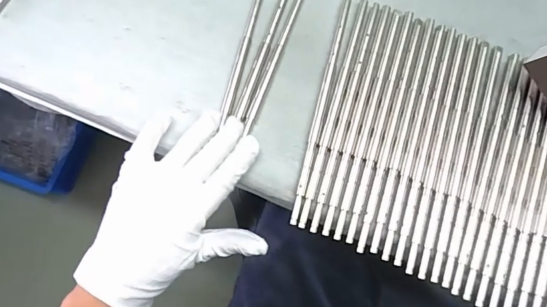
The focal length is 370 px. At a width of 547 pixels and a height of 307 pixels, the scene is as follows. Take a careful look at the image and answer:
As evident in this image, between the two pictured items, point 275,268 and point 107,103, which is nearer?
point 107,103

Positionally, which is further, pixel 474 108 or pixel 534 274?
pixel 474 108

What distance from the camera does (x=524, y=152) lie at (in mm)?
314

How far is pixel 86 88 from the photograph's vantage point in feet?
1.063

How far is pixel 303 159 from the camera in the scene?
31.5cm

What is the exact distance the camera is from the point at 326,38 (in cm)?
33.8

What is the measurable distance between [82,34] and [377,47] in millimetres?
268

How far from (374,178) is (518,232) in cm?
11.7

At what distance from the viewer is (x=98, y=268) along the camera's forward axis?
0.896ft

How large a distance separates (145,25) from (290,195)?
20.3cm

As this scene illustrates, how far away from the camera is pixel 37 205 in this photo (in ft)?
4.009

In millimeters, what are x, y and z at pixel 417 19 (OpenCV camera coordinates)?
(131, -122, 341)

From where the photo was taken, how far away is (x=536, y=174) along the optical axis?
31.0 centimetres

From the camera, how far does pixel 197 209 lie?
0.283 meters

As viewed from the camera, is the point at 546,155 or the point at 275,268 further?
the point at 275,268

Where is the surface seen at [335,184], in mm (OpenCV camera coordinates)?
(50, 25, 307)

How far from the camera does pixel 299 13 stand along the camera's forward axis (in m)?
0.346

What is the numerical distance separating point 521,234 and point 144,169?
0.299 m

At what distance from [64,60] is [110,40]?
4.4cm

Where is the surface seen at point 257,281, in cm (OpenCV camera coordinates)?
(-1.6, 12.9, 38.3)

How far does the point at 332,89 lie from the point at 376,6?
9.2 cm
